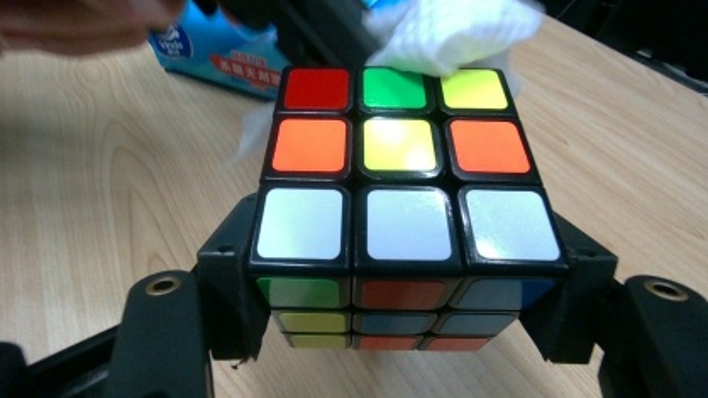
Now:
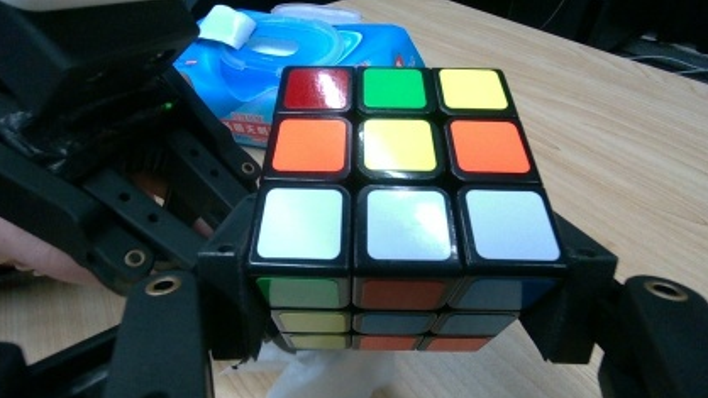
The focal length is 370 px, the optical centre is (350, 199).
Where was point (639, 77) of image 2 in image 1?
[651, 83]
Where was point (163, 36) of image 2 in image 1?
out of view
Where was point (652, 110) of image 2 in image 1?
[661, 119]
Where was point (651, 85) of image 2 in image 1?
[661, 94]
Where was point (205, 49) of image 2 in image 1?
out of view
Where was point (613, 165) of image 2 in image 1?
[619, 167]
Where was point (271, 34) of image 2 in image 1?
out of view
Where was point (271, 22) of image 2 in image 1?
out of view
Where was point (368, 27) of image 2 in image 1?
out of view
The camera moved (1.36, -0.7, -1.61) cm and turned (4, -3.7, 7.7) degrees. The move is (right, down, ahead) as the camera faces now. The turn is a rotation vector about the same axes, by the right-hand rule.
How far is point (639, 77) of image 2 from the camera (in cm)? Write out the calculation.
In image 1: (651, 83)
Lens distortion: small
Without the rotation = (651, 83) rotated by (-4, 3.7, -7.7) degrees = (667, 63)
Parallax in x = 667 − 639 = 28 px
Pixels from centre = 667 − 350 = 317 px
Depth = (focal length × move right − pixels from centre × move ahead) ÷ parallax = (370 × 1.36 − 317 × (-1.61)) ÷ 28 = (503.2 − (-510.37)) ÷ 28 = 1013.57 ÷ 28 = 36.2 cm
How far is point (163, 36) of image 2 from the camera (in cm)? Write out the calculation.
In image 1: out of view, so can't triangulate
Depth ≈ 9.7 cm
